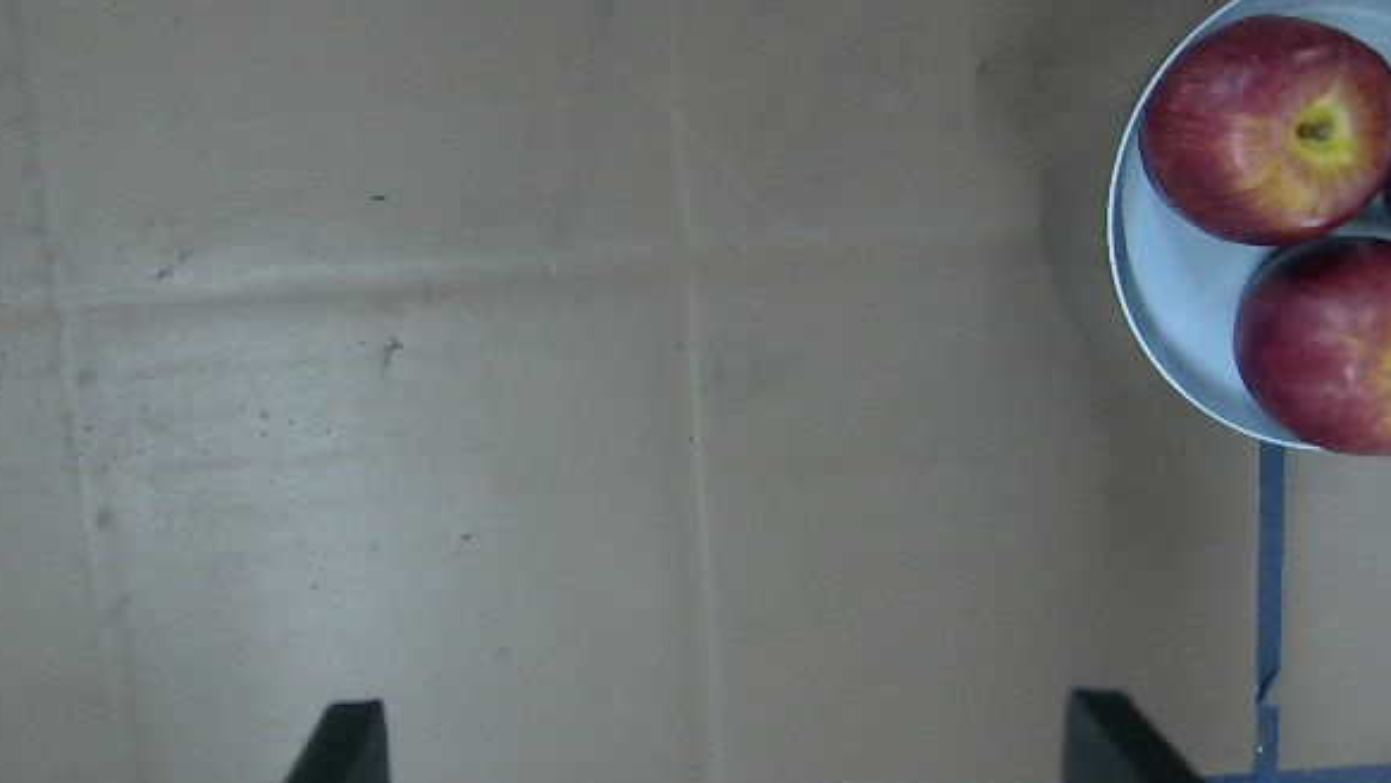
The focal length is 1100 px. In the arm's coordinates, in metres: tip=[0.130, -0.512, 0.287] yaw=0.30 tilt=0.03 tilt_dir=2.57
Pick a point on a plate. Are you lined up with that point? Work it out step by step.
Plate: pixel (1182, 280)
Where the gripper would land: (684, 417)
Offset right in the image ≈ 0.195 m
Offset up in the image ≈ 0.052 m
Image right, in the arm's axes = (cos(yaw), sin(yaw)) = (cos(0.30), sin(0.30)) = (0.955, 0.296)
Image up, in the arm's axes = (-sin(yaw), cos(yaw)) = (-0.296, 0.955)
Move = offset right × image right + offset up × image up = 0.195 × (0.955, 0.296) + 0.052 × (-0.296, 0.955) = (0.171, 0.107) m
New position = tip + move = (0.130, -0.512) + (0.171, 0.107) = (0.301, -0.405) m
Length of the move = √(0.171² + 0.107²) = 0.202 m
Lined up (within 0.02 m)? 0.202 ≥ 0.02, so no
